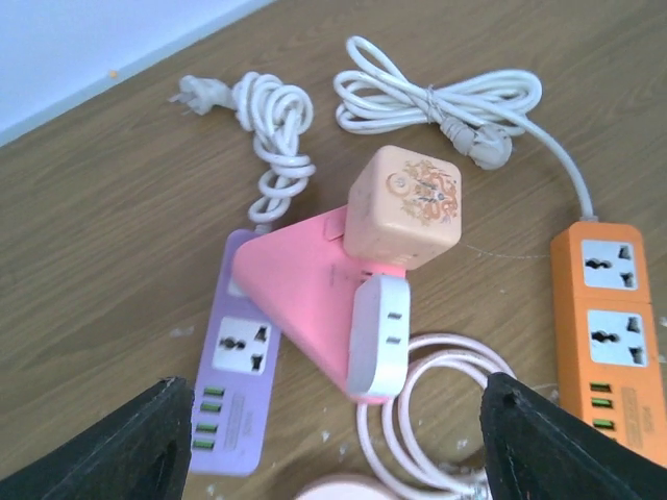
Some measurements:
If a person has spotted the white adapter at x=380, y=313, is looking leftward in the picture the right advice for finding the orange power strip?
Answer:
No
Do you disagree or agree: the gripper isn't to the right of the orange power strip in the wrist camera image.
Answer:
Agree
